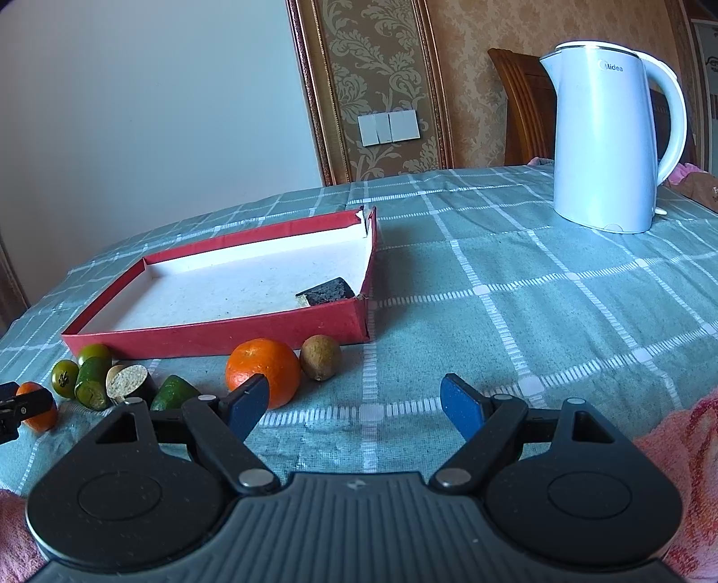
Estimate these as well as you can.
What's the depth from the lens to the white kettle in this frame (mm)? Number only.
281

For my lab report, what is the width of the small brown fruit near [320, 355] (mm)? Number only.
25

